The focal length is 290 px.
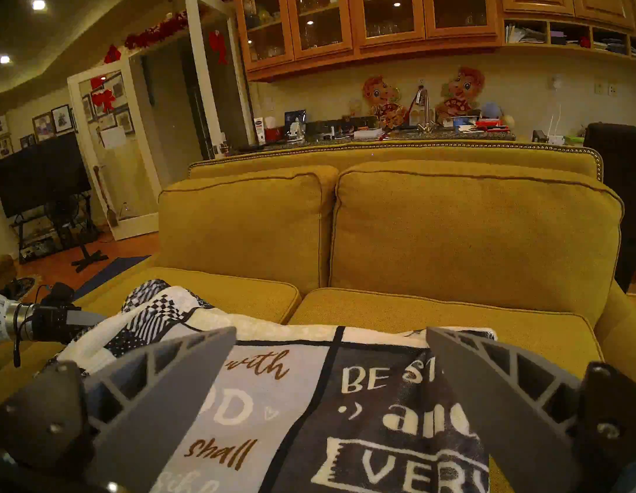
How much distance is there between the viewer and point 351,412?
0.270 meters

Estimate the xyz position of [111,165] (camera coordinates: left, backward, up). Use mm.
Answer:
(2544, -3267, 1004)

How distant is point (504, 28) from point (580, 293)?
1.638 meters

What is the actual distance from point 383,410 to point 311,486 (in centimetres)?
9.4

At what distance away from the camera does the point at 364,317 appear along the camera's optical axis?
1.742 feet

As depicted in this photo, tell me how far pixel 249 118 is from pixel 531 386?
2661 mm

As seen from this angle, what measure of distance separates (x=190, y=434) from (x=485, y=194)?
0.632 meters

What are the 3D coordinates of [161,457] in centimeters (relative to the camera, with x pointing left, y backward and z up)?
(4.2, -6.5, -5.5)

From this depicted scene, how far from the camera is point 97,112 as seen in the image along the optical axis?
9.919ft

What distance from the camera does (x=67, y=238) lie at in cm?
349.0

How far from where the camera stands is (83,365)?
371 mm

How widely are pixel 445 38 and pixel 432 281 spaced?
64.18 inches

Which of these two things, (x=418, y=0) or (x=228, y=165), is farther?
(x=418, y=0)

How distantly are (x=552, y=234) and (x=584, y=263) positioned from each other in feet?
0.294

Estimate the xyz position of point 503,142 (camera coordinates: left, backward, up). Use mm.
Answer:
(-497, -703, 285)

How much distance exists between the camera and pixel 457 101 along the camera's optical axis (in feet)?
5.910

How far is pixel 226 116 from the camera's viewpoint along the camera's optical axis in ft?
7.105

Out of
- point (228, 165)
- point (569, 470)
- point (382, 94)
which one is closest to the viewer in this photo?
point (569, 470)

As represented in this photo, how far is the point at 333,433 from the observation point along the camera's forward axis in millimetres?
251

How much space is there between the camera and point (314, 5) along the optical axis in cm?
169.3

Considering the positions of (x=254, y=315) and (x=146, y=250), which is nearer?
(x=254, y=315)

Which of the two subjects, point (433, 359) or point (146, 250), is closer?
point (433, 359)

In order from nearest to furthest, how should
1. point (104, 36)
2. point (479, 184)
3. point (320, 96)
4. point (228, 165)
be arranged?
1. point (479, 184)
2. point (228, 165)
3. point (320, 96)
4. point (104, 36)
